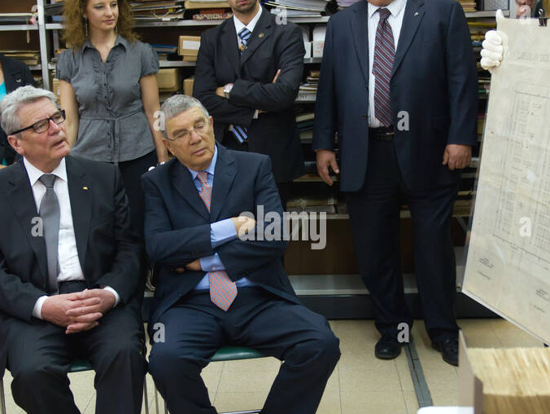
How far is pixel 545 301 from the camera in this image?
2.03 m

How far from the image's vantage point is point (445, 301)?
427 centimetres

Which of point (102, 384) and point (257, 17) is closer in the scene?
point (102, 384)

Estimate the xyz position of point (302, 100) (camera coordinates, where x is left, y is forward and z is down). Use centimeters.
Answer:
(-16, 490, -61)

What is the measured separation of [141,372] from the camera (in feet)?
9.45

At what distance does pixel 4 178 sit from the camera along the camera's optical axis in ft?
10.2

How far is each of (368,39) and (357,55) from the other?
90mm

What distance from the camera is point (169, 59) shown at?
519 centimetres

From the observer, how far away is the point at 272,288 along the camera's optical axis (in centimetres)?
320

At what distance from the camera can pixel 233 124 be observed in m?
4.46

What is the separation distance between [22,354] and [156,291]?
619 mm

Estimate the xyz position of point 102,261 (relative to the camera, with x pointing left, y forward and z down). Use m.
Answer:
(0.64, 3.14, 0.20)

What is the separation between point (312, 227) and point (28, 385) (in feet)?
8.46

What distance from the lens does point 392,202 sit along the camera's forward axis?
429cm

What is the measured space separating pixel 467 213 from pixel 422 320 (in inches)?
26.8

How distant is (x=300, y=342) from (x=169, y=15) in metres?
2.68

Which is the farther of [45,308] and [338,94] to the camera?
[338,94]

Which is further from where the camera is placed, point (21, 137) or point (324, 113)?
point (324, 113)

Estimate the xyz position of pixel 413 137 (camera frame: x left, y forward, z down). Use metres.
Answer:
(-0.67, 4.10, -0.33)

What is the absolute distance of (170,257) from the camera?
123 inches

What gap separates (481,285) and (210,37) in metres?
2.61
